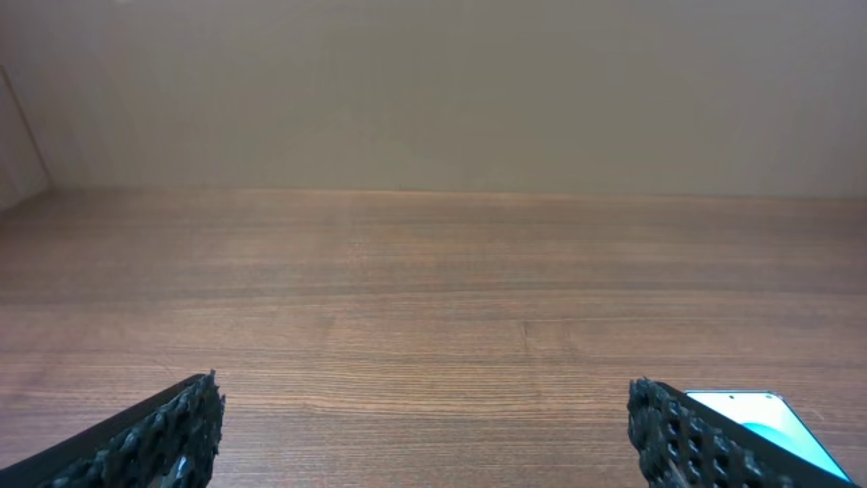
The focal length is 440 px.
Prompt: How much does the wrist need to advance for the fingertips to be even with the phone?
1. 14.3cm
2. 23.4cm
Response: 1

Prompt: Determine the left-right offset of the phone from the fingertips.
1. right 22.0cm
2. left 22.0cm
Response: 1

Prompt: Check the wrist cam and decide if the hand goes up or down to aim at the phone.
1. down
2. up
Response: 1

